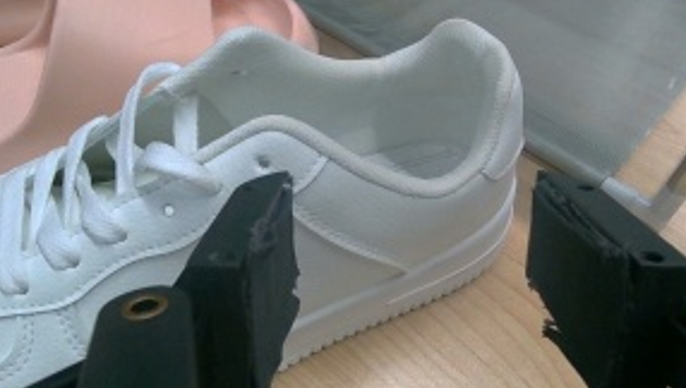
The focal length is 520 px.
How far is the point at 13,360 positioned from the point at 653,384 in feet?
0.54

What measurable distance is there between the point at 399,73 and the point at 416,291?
9.0 centimetres

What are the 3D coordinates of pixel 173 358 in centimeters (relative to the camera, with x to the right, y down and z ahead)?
(-1.9, 1.9, 6.1)

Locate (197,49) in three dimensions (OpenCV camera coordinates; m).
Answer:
(-0.073, -0.074, 0.265)

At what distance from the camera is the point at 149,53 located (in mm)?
253

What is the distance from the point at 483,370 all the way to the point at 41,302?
0.16 meters

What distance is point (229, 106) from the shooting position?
193 millimetres

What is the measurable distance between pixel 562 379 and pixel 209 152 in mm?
162

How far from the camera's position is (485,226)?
203 mm

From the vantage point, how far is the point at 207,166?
0.504 feet

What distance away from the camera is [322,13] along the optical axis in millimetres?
370

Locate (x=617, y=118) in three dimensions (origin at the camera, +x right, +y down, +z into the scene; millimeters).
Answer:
(163, -45, 300)

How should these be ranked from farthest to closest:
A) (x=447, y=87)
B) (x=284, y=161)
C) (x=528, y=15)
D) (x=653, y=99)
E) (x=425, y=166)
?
(x=528, y=15)
(x=653, y=99)
(x=425, y=166)
(x=447, y=87)
(x=284, y=161)

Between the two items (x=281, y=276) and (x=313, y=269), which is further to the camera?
(x=313, y=269)

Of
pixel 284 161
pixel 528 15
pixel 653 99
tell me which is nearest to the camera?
pixel 284 161

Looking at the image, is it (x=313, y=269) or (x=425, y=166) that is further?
(x=425, y=166)

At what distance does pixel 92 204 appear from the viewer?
159 mm

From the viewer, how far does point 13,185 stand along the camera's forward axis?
175 mm

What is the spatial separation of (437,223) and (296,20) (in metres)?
0.17

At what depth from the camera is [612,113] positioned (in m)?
0.30

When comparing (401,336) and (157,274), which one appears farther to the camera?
(401,336)

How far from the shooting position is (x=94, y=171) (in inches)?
7.13
